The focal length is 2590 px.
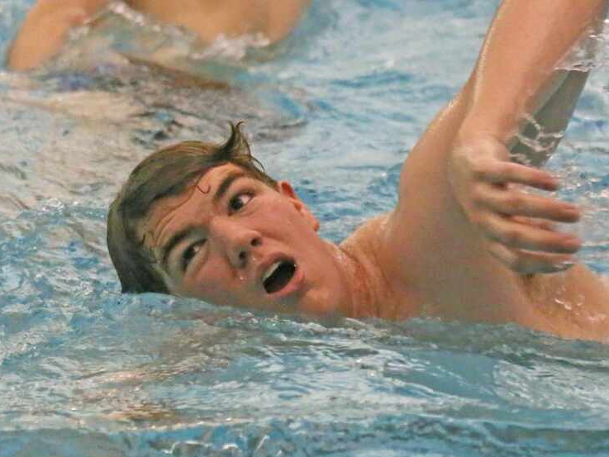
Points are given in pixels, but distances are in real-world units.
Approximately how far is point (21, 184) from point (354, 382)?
10.0ft

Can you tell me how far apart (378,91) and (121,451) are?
563 cm

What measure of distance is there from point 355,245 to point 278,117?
3.48 meters

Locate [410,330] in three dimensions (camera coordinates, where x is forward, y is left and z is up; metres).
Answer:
(4.96, -0.20, -0.19)

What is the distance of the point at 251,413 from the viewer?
4231mm

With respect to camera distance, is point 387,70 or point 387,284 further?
point 387,70

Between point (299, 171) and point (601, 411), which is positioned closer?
point (601, 411)

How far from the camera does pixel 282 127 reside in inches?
338

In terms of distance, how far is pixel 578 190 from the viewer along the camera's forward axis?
17.8ft

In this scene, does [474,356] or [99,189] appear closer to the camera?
[474,356]

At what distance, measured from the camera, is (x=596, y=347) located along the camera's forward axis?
15.8 feet

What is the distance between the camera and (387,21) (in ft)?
36.9

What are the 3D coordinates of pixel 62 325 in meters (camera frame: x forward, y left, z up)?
(5.42, 0.51, -0.20)

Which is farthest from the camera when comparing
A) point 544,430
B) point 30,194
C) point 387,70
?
point 387,70

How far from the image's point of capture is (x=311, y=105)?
362 inches

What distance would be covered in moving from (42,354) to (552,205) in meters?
1.74

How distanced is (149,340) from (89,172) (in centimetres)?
250

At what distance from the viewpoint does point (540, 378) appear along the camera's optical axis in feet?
14.5

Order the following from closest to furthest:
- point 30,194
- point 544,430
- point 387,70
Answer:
1. point 544,430
2. point 30,194
3. point 387,70

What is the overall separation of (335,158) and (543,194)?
3.28 m

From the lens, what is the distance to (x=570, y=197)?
548 cm

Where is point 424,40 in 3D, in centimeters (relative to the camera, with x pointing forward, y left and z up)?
(1065, -49, 78)

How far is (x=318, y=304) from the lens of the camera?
4.83m
